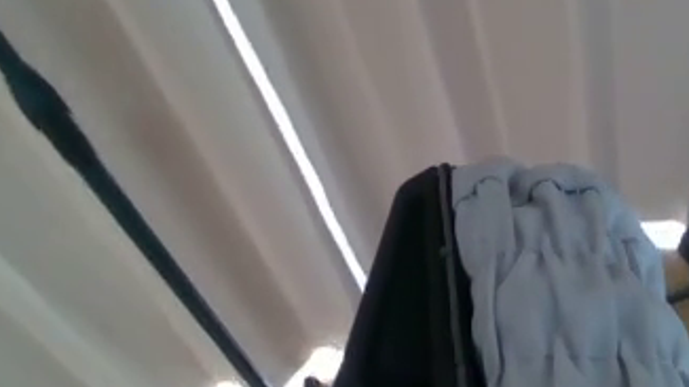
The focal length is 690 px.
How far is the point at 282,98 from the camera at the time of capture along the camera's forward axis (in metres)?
0.866

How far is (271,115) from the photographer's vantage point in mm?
881

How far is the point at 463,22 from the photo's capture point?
896mm

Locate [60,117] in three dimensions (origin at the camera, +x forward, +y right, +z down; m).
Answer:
(0.624, -0.239, -0.065)

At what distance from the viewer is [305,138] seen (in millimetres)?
921

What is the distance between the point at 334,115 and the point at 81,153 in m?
0.367

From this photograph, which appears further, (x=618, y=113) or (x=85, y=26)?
(x=618, y=113)

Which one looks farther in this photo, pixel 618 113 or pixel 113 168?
pixel 618 113

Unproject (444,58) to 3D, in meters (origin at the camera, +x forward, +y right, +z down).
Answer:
(0.901, 0.133, -0.176)

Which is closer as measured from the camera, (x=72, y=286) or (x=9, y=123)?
(x=9, y=123)

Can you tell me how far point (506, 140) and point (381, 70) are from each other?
24.3 cm

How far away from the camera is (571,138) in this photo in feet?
3.411

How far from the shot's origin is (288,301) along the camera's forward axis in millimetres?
1194

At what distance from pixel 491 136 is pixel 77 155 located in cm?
59.2

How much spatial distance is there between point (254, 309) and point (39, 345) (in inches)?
12.80

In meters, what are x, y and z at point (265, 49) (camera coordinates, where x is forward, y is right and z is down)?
(0.815, -0.087, -0.165)

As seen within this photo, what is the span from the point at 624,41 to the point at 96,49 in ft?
2.271

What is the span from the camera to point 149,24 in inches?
32.05

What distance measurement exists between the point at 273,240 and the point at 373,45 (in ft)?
1.131

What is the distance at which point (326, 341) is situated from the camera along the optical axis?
1.270 m

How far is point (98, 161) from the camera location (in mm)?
670
